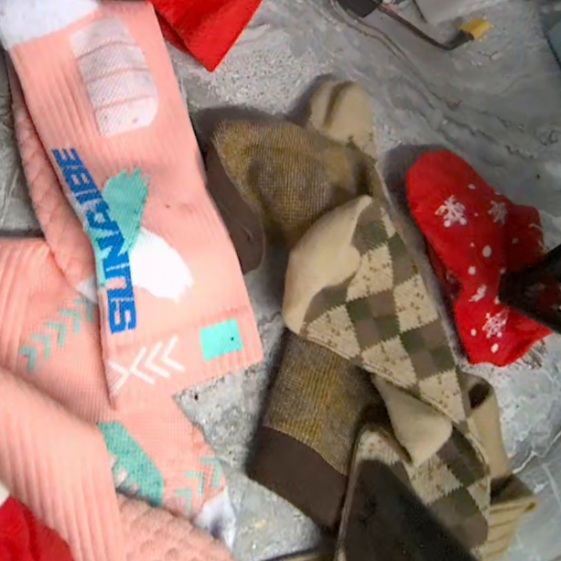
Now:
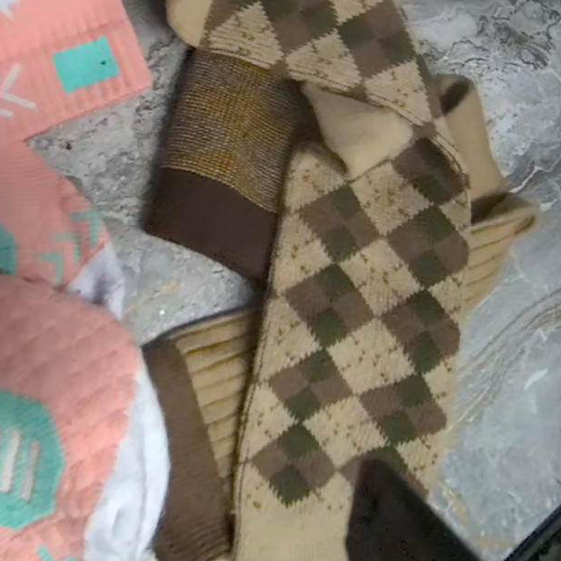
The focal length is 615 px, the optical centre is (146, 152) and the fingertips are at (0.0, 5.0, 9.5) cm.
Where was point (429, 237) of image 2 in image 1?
[459, 513]
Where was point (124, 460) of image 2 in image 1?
out of view
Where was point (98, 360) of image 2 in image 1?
out of view
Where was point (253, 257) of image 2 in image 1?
[327, 510]
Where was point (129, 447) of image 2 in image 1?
out of view
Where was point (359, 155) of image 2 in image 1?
[418, 448]
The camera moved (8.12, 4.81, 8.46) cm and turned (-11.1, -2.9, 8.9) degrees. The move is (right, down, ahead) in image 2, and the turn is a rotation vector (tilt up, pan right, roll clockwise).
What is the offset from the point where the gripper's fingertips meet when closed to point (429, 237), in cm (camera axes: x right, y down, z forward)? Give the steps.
Match in image 1: (459, 513)
Lens distortion: small, but non-square pixels can throw off triangulation
Estimated depth ≈ 22.9 cm
Right of the camera ≈ 10.6 cm
Down from the camera ≈ 3.0 cm
Offset = (right, down, depth) - fingertips = (10.6, 3.0, 22.9) - (0.0, 5.0, 9.5) = (10.6, -2.0, 13.4) cm
Between the fingers? no
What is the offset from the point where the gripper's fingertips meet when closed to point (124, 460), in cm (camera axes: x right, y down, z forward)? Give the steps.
Match in image 1: out of view, so can't triangulate
Estimated depth ≈ 18.2 cm
Right of the camera ≈ -0.6 cm
Down from the camera ≈ 8.6 cm
Offset = (right, down, depth) - fingertips = (-0.6, 8.6, 18.2) - (0.0, 5.0, 9.5) = (-0.6, 3.6, 8.7) cm
Between the fingers? no
